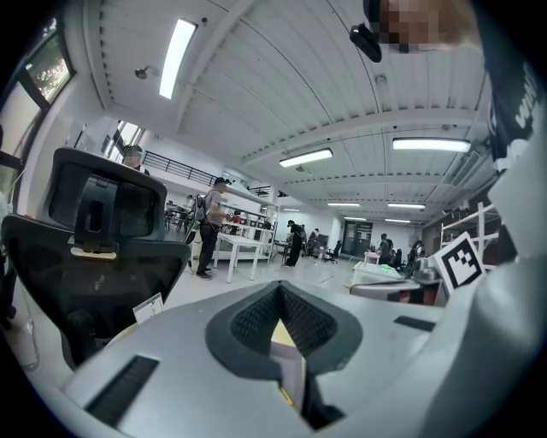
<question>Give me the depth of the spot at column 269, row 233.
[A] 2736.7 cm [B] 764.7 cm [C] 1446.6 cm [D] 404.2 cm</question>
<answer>[D] 404.2 cm</answer>
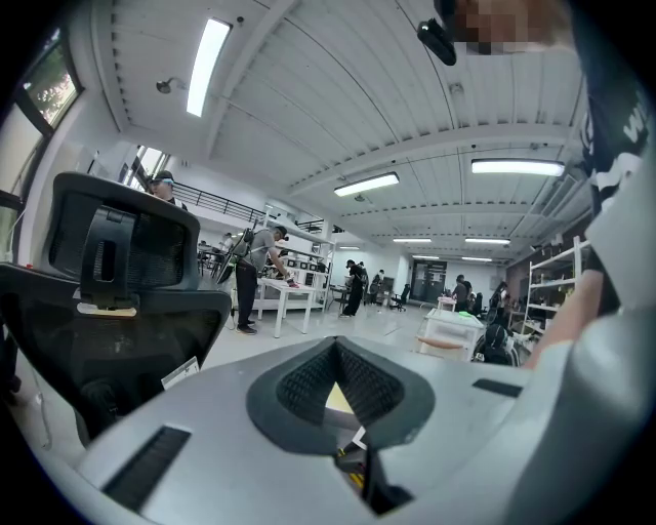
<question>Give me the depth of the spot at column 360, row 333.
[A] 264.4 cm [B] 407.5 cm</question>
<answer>[A] 264.4 cm</answer>
